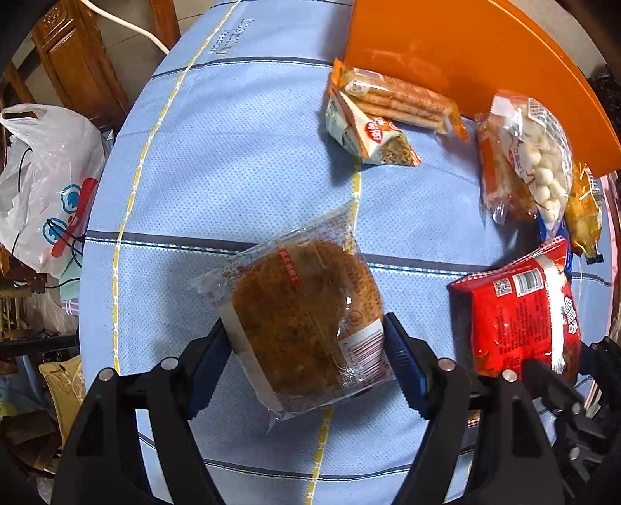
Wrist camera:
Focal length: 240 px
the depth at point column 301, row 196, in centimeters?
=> 13.8 cm from the camera.
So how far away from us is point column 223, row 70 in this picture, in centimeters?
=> It's roughly 14.9 cm from the lens.
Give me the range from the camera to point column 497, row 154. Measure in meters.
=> I'd say 0.125 m.
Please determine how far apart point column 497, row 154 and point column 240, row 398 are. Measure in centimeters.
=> The distance is about 24.8 cm.
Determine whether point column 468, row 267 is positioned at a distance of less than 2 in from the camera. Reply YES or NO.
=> NO
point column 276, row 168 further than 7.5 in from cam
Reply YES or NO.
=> NO
